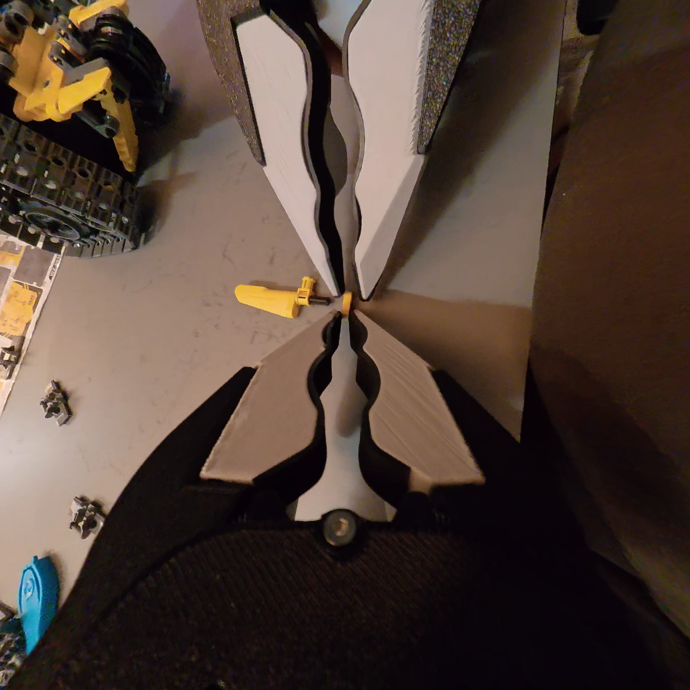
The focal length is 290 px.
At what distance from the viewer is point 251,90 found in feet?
0.348

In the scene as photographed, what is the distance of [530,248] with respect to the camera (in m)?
0.133

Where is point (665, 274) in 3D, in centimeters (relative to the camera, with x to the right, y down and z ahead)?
(9.1, -2.0, 8.3)

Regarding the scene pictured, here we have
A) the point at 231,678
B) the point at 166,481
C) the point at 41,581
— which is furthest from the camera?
the point at 41,581

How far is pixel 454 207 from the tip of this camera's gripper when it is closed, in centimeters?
7.9

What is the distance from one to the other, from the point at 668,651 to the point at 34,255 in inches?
19.33

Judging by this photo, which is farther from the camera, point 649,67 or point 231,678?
point 649,67

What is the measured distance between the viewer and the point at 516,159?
142 mm

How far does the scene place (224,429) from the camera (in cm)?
7.5

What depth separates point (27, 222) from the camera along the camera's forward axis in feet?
0.723

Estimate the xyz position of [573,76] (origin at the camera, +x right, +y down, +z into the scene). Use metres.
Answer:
(0.113, -0.133, 0.144)

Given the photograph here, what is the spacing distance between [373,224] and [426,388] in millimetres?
69

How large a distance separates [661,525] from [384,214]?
5.20 inches

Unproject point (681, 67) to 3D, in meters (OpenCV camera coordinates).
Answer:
(0.106, -0.088, 0.091)

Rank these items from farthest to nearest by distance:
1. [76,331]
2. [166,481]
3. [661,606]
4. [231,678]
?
[76,331]
[661,606]
[166,481]
[231,678]

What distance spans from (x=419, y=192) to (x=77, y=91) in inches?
7.36

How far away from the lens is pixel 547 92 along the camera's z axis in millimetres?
142

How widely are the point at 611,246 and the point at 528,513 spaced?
3.71 inches

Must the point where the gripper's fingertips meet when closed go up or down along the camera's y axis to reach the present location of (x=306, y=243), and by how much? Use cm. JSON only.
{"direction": "up", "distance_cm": 3.3}

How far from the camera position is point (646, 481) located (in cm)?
8.6

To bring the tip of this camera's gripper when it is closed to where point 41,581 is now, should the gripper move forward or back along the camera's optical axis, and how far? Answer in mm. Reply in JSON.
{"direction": "forward", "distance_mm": 29}

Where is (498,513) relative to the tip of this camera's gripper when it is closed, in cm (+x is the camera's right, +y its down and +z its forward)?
(3.1, 4.8, -9.4)

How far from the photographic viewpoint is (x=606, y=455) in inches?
3.78

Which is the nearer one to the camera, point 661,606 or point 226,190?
point 661,606

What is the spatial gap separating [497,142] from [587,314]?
102 mm

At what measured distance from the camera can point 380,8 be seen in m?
0.083

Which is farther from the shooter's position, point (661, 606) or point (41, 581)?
point (41, 581)
